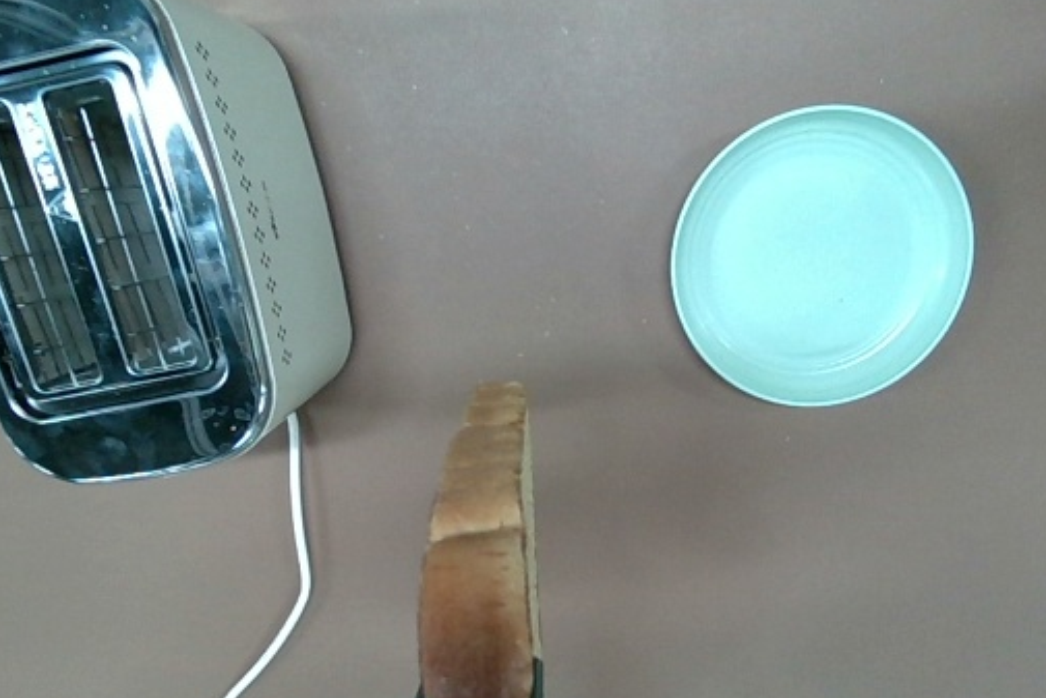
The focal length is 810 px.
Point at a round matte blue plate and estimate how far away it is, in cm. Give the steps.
Position in the image: (823, 239)
Edge pixels: (712, 366), (933, 145)
Apparent size = √((933 - 712)² + (366 - 145)²) = 313 px
Real size ≈ 20.0 cm
Distance = focal length · real size / apparent size = 810 · 20.0 / 313 = 51.8 cm
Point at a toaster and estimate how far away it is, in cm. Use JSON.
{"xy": [100, 141], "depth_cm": 38.7}
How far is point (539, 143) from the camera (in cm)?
54.3
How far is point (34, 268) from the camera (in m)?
0.41
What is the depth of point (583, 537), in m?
0.62
